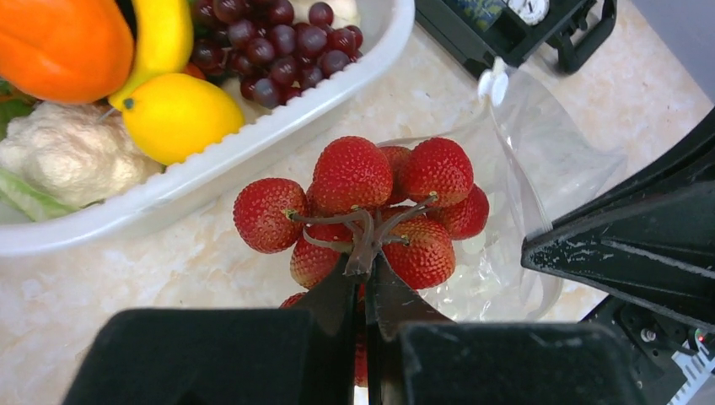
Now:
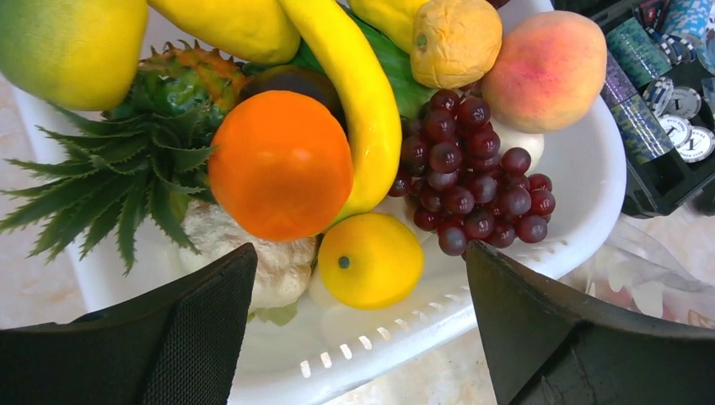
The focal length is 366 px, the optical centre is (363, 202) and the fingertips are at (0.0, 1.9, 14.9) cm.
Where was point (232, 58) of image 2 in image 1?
out of view
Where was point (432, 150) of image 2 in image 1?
[213, 4]
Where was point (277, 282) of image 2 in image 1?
[105, 164]
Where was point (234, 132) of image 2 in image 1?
out of view
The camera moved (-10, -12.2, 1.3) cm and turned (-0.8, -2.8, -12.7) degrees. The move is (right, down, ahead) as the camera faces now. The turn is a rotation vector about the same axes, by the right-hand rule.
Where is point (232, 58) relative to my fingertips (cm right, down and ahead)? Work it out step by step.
Match in image 1: out of view, so can't triangulate
Depth ≈ 25.9 cm
Right of the camera ≈ -9.4 cm
Down from the camera ≈ -10.3 cm
From the fingertips = (right, down, depth) - fingertips = (-9.4, -10.3, 25.9) - (0.0, 1.9, 14.9) = (-9.4, -12.2, 11.0) cm
Between the fingers? no
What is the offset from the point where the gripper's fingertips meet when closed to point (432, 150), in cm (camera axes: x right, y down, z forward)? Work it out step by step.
Match in image 1: (213, 4)
Lens distortion: small
Without the rotation = (213, 4) rotated by (0.8, 2.8, 12.7) degrees = (279, -26)
Disparity in y = -26 - 150 = -176 px
Pixels from centre = -26 - 202 = -228 px
Depth = (focal length × move down - pixels from centre × move ahead) / disparity = (366 × (-12.2) - (-228) × 1.3) / (-176) = (-4465.2 - (-296.4)) / (-176) = -4168.8 / (-176) = 23.7 cm
Right of the camera = (x - centre x) × depth / focal length = (432 - 363) × 23.7 / 366 = 4.5 cm
Down from the camera = (y - centre y) × depth / focal length = (150 - 202) × 23.7 / 366 = -3.4 cm
From the fingertips = (right, down, depth) - fingertips = (4.5, -3.4, 23.7) - (0.0, 1.9, 14.9) = (4.5, -5.3, 8.8) cm
Between the fingers? no
